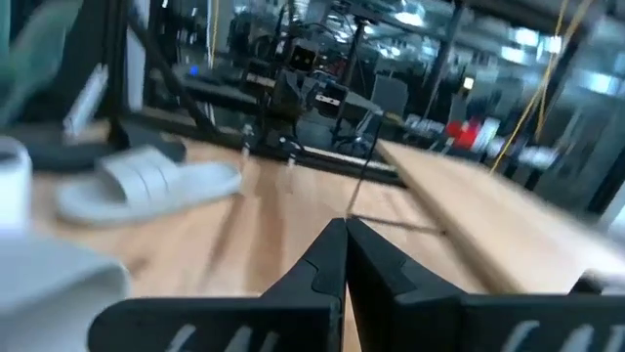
> Would a person facing the camera see the beige slide @ (151, 186) to the left of the shelf plank @ (488, 199)?
no
> Would it be wrong to deny that the beige slide @ (151, 186) is to the right of the shelf plank @ (488, 199), from the camera's perspective?
no
